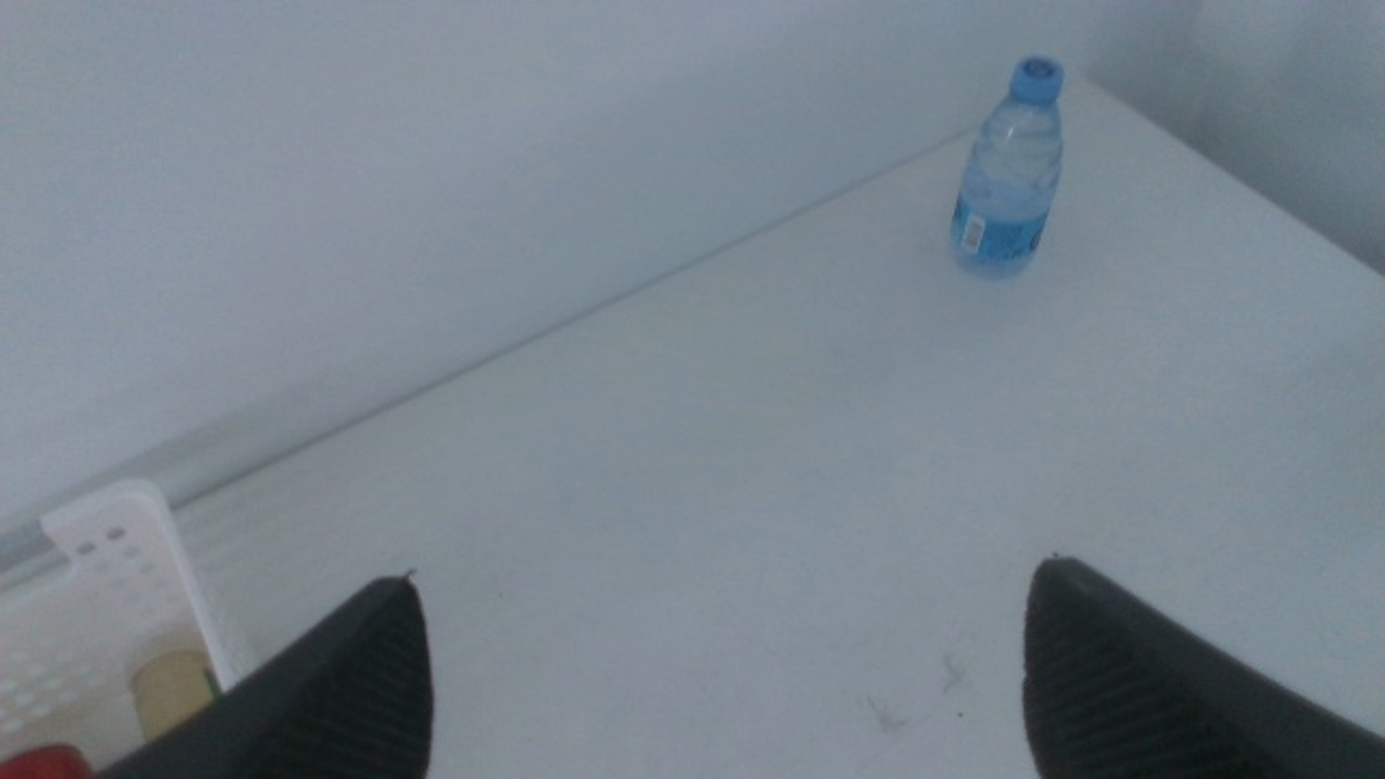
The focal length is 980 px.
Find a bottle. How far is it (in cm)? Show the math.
Pixel: (1007, 167)
Edge pixels: (986, 265), (1045, 59)
Apparent size = sqrt((1045 - 986)^2 + (265 - 59)^2) = 214 px
Actual size: about 15.4 cm
Depth = focal length * actual size / apparent size = 980 * 15.4 / 214 = 70.5 cm
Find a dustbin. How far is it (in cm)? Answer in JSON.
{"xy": [120, 596], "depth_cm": 52.8}
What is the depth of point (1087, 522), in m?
0.615
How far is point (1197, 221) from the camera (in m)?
0.771
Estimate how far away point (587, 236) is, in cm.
69.2
